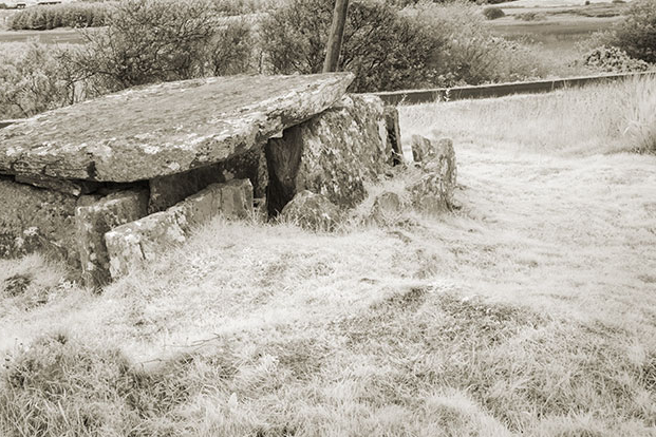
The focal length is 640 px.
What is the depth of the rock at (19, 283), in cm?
566.4
